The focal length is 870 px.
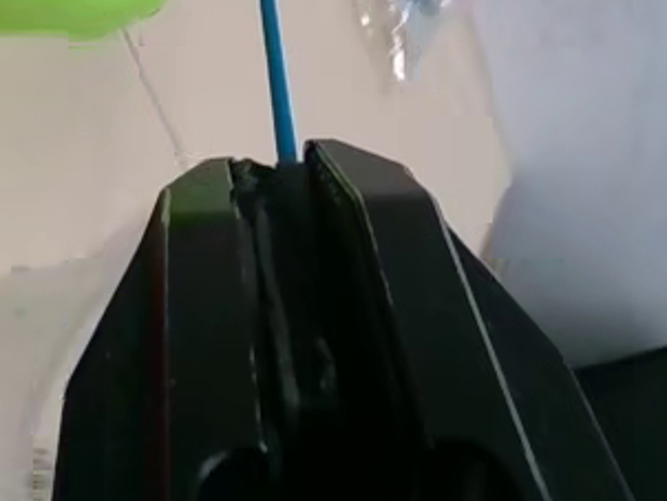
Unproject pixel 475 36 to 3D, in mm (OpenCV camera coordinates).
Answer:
(105, -159, 649)

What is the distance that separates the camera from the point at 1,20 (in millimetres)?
162

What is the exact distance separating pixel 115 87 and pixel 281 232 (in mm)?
260

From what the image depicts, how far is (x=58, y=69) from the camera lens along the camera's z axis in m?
0.289

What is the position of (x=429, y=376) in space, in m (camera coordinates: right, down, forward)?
(0.006, 0.008, 0.061)

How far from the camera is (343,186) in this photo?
76 millimetres

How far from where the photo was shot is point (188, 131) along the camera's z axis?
0.356m

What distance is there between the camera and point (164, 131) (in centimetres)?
34.3

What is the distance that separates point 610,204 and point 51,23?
2.331ft

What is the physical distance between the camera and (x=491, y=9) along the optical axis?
727mm

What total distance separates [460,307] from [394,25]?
1.558ft

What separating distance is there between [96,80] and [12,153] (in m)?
0.057

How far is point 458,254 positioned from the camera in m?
0.070

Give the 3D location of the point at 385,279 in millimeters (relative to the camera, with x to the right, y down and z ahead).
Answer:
(4, 2, 66)

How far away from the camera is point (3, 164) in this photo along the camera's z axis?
25.9cm

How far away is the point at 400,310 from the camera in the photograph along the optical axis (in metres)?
0.064
